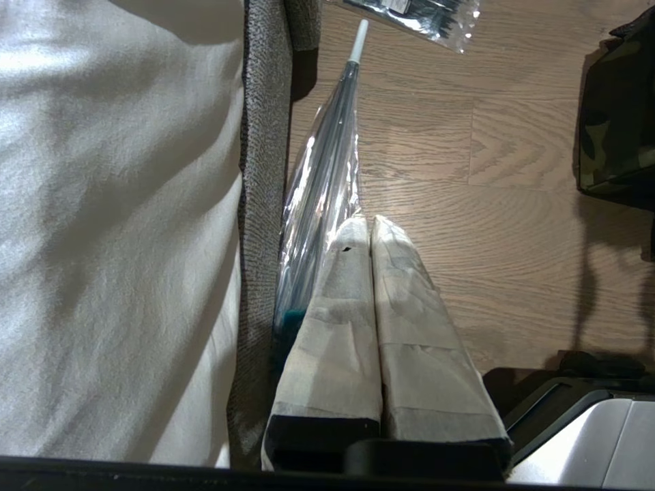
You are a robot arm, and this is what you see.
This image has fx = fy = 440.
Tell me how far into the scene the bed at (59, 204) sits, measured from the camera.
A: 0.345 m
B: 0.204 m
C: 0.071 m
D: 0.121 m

D

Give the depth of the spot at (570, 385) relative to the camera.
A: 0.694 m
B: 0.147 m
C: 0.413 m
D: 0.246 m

C

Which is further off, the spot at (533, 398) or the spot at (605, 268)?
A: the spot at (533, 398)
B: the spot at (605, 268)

B

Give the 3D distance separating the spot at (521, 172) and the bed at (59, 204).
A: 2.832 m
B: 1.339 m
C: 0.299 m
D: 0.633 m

D

